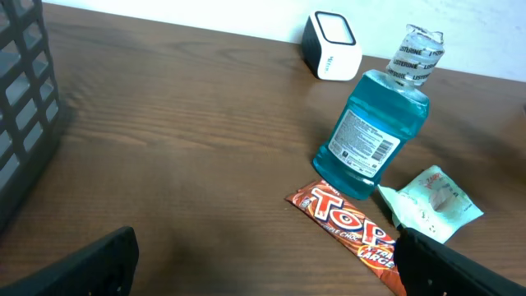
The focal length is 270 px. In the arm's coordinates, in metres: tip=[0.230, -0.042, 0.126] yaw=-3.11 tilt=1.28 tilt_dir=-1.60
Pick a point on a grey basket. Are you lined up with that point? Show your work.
Grey basket: pixel (29, 106)
Going straight down, the gripper lands: below the picture
Error right in the picture: about -0.170 m
Error up in the picture: about 0.121 m
Picture right, in the arm's axes = (cos(yaw), sin(yaw)) = (cos(-3.11), sin(-3.11)) = (-1.000, -0.032)
Picture up, in the arm's axes = (-sin(yaw), cos(yaw)) = (0.032, -1.000)
Move = error right * picture right + error up * picture up = -0.170 * (-1.000, -0.032) + 0.121 * (0.032, -1.000) = (0.174, -0.116) m
Goal = tip + move = (0.230, -0.042) + (0.174, -0.116) = (0.404, -0.158) m
Distance to move = sqrt(0.174^2 + (-0.116)^2) = 0.209 m
Lined up (within 0.02 m)? 0.209 >= 0.02, so no
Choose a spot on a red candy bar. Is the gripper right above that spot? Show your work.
Red candy bar: pixel (316, 200)
Going straight down, the gripper lands: below the picture
Error right in the picture: about 0.083 m
Error up in the picture: about 0.117 m
Picture right, in the arm's axes = (cos(yaw), sin(yaw)) = (cos(-3.11), sin(-3.11)) = (-1.000, -0.032)
Picture up, in the arm's axes = (-sin(yaw), cos(yaw)) = (0.032, -1.000)
Move = error right * picture right + error up * picture up = 0.083 * (-1.000, -0.032) + 0.117 * (0.032, -1.000) = (-0.079, -0.120) m
Goal = tip + move = (0.230, -0.042) + (-0.079, -0.120) = (0.151, -0.162) m
Distance to move = sqrt((-0.079)^2 + (-0.120)^2) = 0.144 m
Lined up (within 0.02 m)? 0.144 >= 0.02, so no
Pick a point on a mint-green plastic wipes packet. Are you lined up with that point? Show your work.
Mint-green plastic wipes packet: pixel (433, 208)
Going straight down, the gripper lands: below the picture
Error right in the picture: about 0.215 m
Error up in the picture: about 0.121 m
Picture right, in the arm's axes = (cos(yaw), sin(yaw)) = (cos(-3.11), sin(-3.11)) = (-1.000, -0.032)
Picture up, in the arm's axes = (-sin(yaw), cos(yaw)) = (0.032, -1.000)
Move = error right * picture right + error up * picture up = 0.215 * (-1.000, -0.032) + 0.121 * (0.032, -1.000) = (-0.211, -0.128) m
Goal = tip + move = (0.230, -0.042) + (-0.211, -0.128) = (0.019, -0.170) m
Distance to move = sqrt((-0.211)^2 + (-0.128)^2) = 0.247 m
Lined up (within 0.02 m)? 0.247 >= 0.02, so no
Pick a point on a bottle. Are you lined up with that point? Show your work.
Bottle: pixel (386, 111)
Going straight down, the gripper lands: below the picture
Error right in the picture: about 0.117 m
Error up in the picture: about 0.151 m
Picture right, in the arm's axes = (cos(yaw), sin(yaw)) = (cos(-3.11), sin(-3.11)) = (-1.000, -0.032)
Picture up, in the arm's axes = (-sin(yaw), cos(yaw)) = (0.032, -1.000)
Move = error right * picture right + error up * picture up = 0.117 * (-1.000, -0.032) + 0.151 * (0.032, -1.000) = (-0.112, -0.155) m
Goal = tip + move = (0.230, -0.042) + (-0.112, -0.155) = (0.118, -0.197) m
Distance to move = sqrt((-0.112)^2 + (-0.155)^2) = 0.191 m
Lined up (within 0.02 m)? 0.191 >= 0.02, so no
